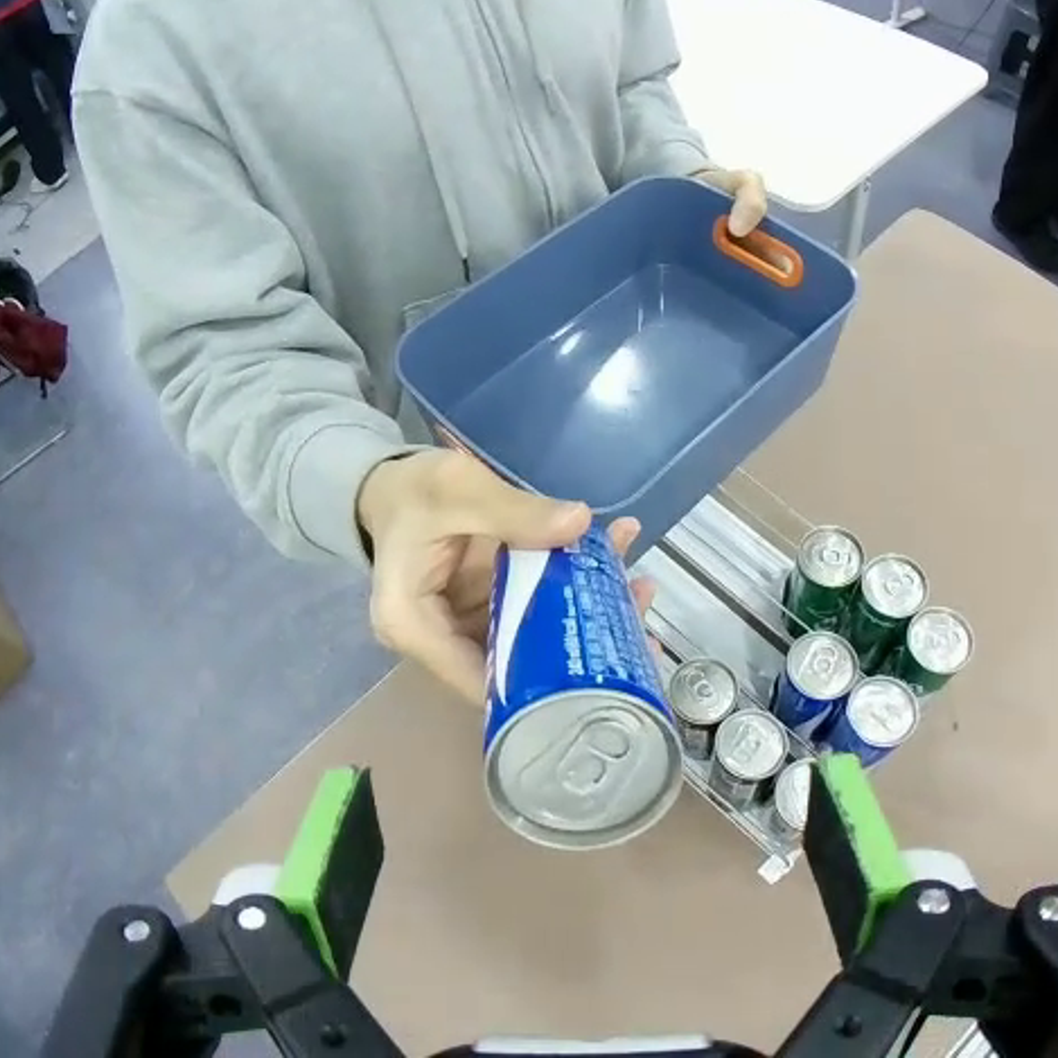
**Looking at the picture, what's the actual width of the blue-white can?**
Something like 4.8 centimeters.

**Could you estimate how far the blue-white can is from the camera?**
Looks like 20.5 centimeters.

